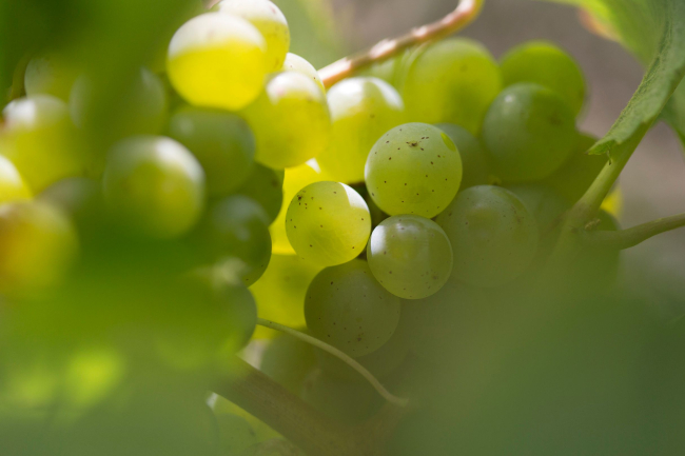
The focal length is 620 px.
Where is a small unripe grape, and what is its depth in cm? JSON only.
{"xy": [328, 223], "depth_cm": 8.4}
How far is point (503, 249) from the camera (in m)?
0.089
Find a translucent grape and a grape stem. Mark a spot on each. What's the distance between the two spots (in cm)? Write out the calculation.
Translucent grape: pixel (358, 124), depth: about 9.9 cm
Grape stem: pixel (339, 356), depth: about 8.6 cm
Offset in the image plane: about 3.5 cm
Depth offset = 9.9 - 8.6 = 1.3 cm
Straight-line distance = sqrt(offset in the image plane^2 + depth offset^2) = sqrt(3.5^2 + 1.3^2) = 3.7 cm
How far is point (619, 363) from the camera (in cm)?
8.2
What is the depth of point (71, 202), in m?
0.068
